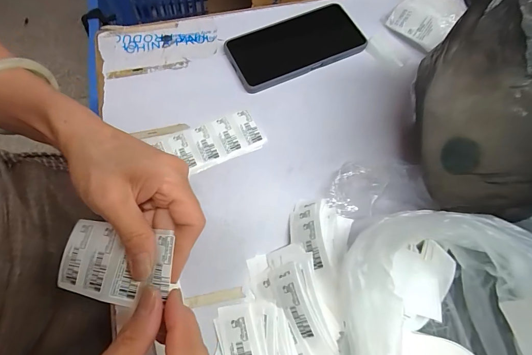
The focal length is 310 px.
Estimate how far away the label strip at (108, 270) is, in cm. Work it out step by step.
Edge pixels: (60, 263), (171, 262)
Physical size parallel to the image plane ~ 7.8 cm
Size in the image = sqrt((171 - 60)**2 + (263 - 262)**2) = 111 px
Depth = focal length * physical size / size in the image = 310 * 7.8 / 111 = 21.8 cm
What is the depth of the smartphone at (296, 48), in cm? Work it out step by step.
Edge pixels: (234, 70), (355, 23)
Physical size parallel to the image plane ~ 16.2 cm
Size in the image = sqrt((355 - 234)**2 + (70 - 23)**2) = 130 px
Depth = focal length * physical size / size in the image = 310 * 16.2 / 130 = 38.6 cm
